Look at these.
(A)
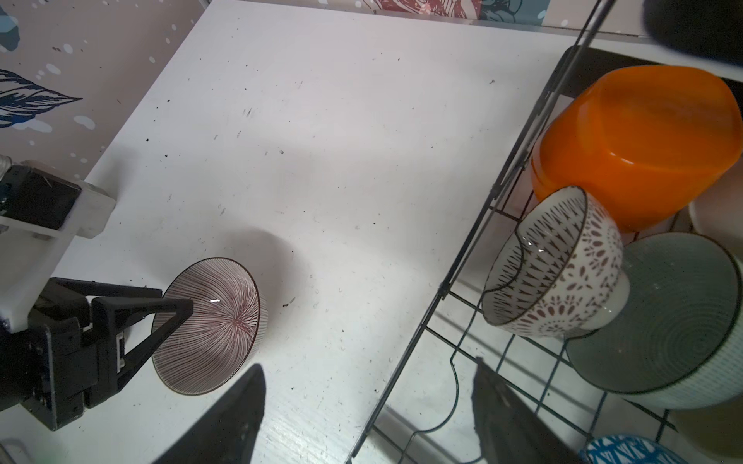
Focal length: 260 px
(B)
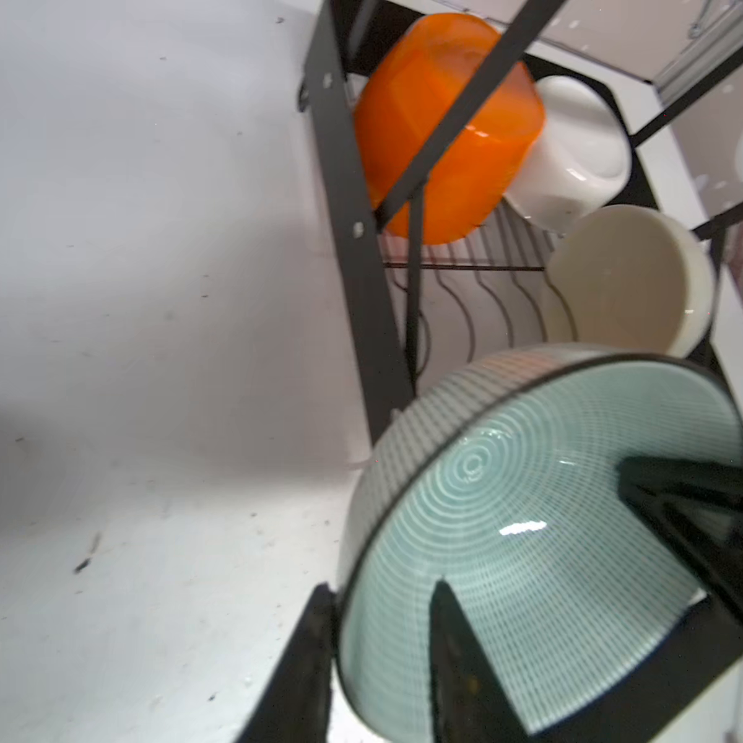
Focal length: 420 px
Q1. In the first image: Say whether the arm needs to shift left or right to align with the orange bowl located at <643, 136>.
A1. right

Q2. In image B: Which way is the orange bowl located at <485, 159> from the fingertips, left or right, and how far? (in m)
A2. 0.063 to the right

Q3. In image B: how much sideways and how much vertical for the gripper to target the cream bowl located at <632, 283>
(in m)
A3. 0.171 to the right, 0.007 up

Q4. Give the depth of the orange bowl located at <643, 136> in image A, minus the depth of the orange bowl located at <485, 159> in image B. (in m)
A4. -0.062

